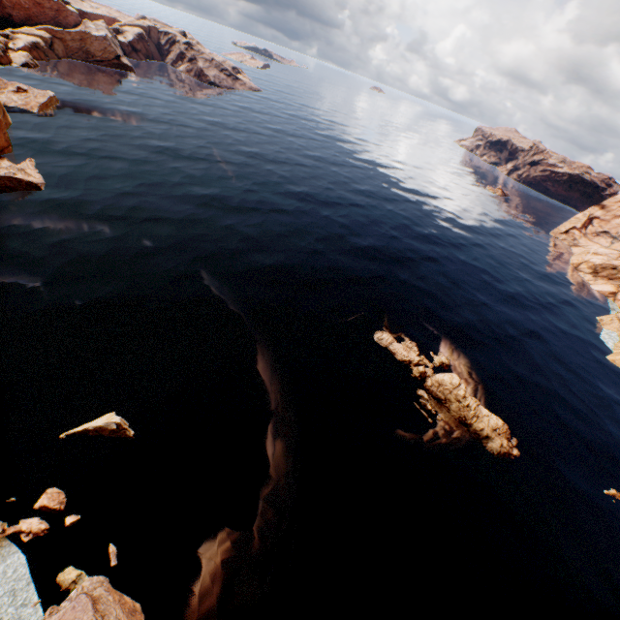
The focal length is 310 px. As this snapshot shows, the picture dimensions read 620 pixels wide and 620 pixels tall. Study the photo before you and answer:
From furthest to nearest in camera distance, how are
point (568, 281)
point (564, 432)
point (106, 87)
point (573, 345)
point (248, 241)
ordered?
point (106, 87) > point (568, 281) > point (573, 345) > point (248, 241) > point (564, 432)

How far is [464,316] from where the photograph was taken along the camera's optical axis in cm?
4569

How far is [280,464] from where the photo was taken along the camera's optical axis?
23.3 meters

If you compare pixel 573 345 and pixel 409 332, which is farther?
pixel 573 345

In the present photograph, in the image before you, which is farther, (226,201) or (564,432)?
(226,201)

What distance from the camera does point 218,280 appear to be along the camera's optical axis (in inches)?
1439

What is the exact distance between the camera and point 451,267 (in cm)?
5675

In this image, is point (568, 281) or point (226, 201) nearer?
point (226, 201)

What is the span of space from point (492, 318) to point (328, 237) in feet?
93.8

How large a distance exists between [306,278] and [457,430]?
2466cm

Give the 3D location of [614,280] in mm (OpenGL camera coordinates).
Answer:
(67630, 6559, -68812)

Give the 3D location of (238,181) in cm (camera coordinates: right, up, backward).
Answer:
(-1345, 2425, -5856)

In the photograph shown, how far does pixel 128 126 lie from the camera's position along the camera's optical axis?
63.4 meters

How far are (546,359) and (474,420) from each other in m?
22.1

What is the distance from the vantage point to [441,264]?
56.4 meters

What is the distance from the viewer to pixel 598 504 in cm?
2847

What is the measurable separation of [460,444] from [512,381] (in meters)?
14.4

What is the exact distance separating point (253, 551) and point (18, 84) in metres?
86.0

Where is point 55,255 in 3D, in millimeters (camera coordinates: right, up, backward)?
(-26558, 5716, -32375)

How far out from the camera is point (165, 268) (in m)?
35.5

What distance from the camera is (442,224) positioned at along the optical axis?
72.6 m

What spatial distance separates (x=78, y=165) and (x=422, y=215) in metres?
67.1

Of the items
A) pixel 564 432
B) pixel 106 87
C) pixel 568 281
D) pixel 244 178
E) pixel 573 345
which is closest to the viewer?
pixel 564 432
